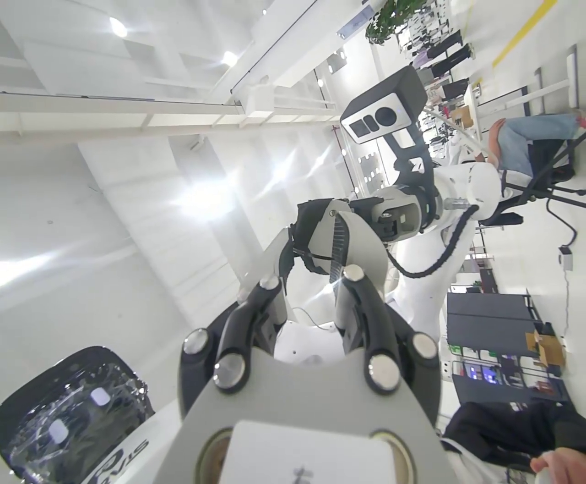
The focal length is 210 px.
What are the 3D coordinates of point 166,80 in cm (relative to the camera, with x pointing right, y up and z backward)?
(-280.6, 283.4, -397.8)

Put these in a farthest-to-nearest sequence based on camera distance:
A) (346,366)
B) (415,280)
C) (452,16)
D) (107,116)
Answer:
(452,16), (107,116), (415,280), (346,366)

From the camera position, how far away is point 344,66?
633.4 centimetres

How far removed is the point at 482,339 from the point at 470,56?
566.8 cm

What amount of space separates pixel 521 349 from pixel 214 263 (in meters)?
6.001

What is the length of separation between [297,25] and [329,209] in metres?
6.300

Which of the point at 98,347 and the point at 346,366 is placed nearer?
the point at 346,366

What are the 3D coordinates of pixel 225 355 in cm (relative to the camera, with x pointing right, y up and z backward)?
(-2.7, -4.0, -6.3)

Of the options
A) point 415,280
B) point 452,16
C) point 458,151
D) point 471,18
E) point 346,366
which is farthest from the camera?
point 452,16

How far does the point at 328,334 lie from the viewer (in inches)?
16.61

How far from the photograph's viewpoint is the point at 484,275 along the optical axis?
5299 millimetres

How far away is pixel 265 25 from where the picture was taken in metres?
4.835

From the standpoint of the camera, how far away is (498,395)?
3.543m

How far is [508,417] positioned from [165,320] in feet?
16.562

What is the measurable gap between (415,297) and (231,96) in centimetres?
645.8

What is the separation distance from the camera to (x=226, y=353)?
0.210ft

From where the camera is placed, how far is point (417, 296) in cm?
38.7

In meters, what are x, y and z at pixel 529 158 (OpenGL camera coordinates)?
(1.767, 0.549, -1.649)

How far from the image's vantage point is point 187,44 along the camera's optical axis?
4.213 m

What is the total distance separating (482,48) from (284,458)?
555.0 cm

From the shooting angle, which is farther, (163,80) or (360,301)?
(163,80)

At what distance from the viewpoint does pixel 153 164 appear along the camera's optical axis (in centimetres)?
398.6

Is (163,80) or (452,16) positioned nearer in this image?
(163,80)
